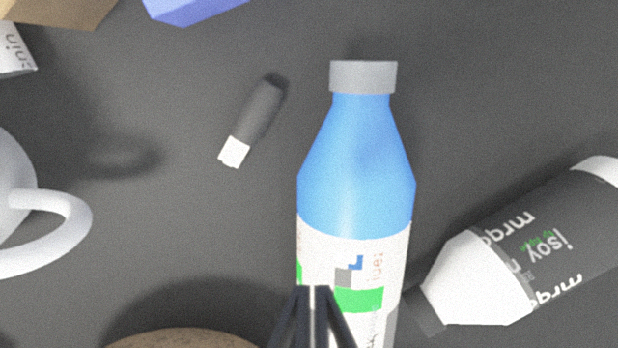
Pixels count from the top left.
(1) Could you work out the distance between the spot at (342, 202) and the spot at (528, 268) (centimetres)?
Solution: 11.6 centimeters
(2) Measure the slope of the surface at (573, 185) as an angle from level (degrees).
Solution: 89°
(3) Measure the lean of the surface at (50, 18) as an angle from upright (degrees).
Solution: 0°
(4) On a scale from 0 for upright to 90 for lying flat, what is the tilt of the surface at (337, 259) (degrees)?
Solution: 64°
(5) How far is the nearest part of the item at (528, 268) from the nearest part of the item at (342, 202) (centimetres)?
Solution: 0.8 centimeters
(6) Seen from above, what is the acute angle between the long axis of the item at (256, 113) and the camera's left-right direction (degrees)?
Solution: 57°
